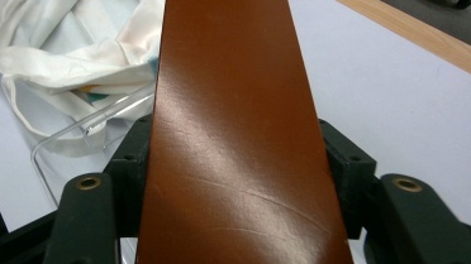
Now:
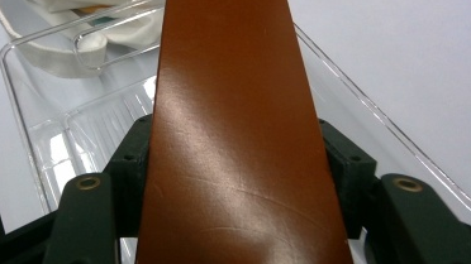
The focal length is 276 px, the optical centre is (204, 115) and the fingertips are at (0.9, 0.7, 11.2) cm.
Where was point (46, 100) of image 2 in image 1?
[59, 176]
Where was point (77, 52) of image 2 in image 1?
[86, 136]
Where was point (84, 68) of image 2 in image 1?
[91, 148]
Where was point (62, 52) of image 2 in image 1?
[74, 138]
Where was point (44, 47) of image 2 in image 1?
[59, 137]
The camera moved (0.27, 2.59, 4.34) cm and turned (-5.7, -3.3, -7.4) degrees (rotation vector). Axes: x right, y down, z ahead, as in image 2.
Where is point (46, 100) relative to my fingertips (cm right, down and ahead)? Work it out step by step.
Match in image 1: (59, 176)
Lens distortion: small
Corrected for the turn = (59, 176) rotated by (5.7, 3.3, 7.4) degrees = (76, 129)
Disparity in x = 76 - 46 = 30 px
Pixels from centre = 76 - 204 = -128 px
Depth = (focal length * move right - pixels from centre * move ahead) / disparity = (276 * 0.27 - (-128) * 4.34) / 30 = (74.52 - (-555.52)) / 30 = 630.04 / 30 = 21.0 cm
Right of the camera = (x - centre x) * depth / focal length = (46 - 204) * 21.0 / 276 = -12.0 cm
Down from the camera = (y - centre y) * depth / focal length = (100 - 115) * 21.0 / 276 = -1.1 cm
From the fingertips = (right, down, depth) - fingertips = (-12.0, -1.1, 21.0) - (0.9, 0.7, 11.2) = (-12.9, -1.8, 9.8) cm
If I closed now, would that point be between the fingertips? no
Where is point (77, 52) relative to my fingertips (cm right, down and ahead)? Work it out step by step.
Match in image 1: (86, 136)
Lens distortion: small
Corrected for the turn = (86, 136) rotated by (5.7, 3.3, 7.4) degrees = (104, 94)
Disparity in y = 94 - 52 = 42 px
Pixels from centre = 94 - 115 = -21 px
Depth = (focal length * move down - pixels from centre * move ahead) / disparity = (276 * 2.59 - (-21) * 4.34) / 42 = (714.84 - (-91.14)) / 42 = 805.98 / 42 = 19.2 cm
Right of the camera = (x - centre x) * depth / focal length = (77 - 204) * 19.2 / 276 = -8.8 cm
Down from the camera = (y - centre y) * depth / focal length = (52 - 115) * 19.2 / 276 = -4.4 cm
From the fingertips = (right, down, depth) - fingertips = (-8.8, -4.4, 19.2) - (0.9, 0.7, 11.2) = (-9.7, -5.1, 8.0) cm
If I closed now, would that point be between the fingertips? no
